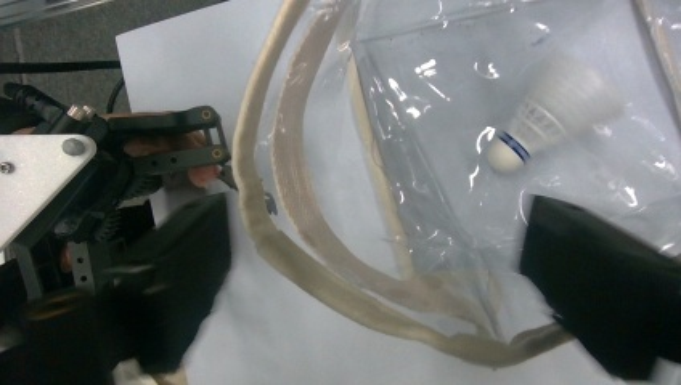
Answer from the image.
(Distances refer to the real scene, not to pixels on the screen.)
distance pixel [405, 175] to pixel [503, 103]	9.8 cm.
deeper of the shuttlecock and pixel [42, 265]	The shuttlecock.
